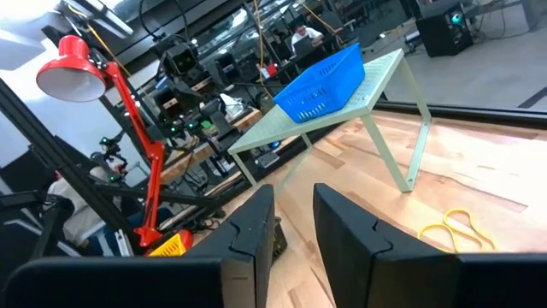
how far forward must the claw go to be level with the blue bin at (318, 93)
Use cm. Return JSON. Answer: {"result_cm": 31.6}
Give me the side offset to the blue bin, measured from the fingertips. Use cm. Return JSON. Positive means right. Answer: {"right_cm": 5.3}
